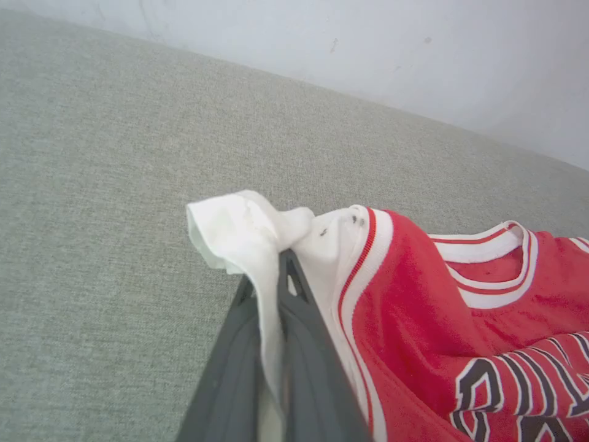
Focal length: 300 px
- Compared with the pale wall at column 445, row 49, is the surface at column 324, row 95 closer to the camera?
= yes
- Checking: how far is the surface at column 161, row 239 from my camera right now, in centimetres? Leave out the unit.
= 16.4
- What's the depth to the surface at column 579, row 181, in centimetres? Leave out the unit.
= 41.2
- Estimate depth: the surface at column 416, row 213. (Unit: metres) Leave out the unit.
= 0.241
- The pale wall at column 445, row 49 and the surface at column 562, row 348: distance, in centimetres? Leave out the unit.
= 41.3
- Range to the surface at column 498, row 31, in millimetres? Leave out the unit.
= 412
